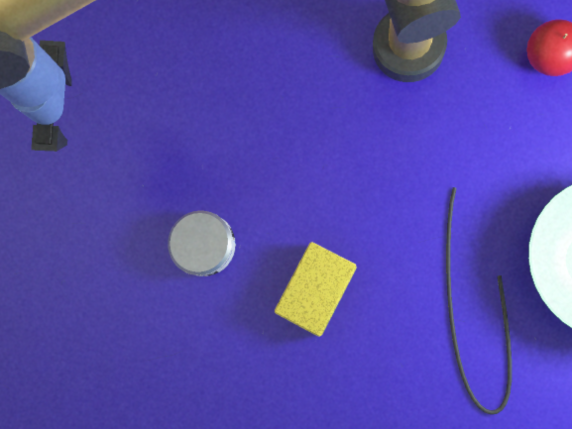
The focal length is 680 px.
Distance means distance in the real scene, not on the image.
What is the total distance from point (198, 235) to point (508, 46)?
1.592ft

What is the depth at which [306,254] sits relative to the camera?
2.849 ft

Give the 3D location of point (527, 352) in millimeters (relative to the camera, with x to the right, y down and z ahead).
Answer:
(303, 173, 859)

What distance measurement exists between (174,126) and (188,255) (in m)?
0.190

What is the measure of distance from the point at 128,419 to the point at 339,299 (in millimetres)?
321

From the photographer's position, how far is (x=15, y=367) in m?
0.927

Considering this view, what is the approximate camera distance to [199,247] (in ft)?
2.914

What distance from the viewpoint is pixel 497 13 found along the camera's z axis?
92.8 cm

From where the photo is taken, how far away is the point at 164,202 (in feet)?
3.079

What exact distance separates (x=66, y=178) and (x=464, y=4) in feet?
1.972

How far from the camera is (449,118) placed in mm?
914

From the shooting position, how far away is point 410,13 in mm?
743

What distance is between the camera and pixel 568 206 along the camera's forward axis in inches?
33.71

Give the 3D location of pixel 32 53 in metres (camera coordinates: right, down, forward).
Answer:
(-0.222, -0.142, 0.598)

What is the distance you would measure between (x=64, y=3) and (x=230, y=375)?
54.4 cm

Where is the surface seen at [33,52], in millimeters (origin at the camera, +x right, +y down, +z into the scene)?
(-223, -143, 602)

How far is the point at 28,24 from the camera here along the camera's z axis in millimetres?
510
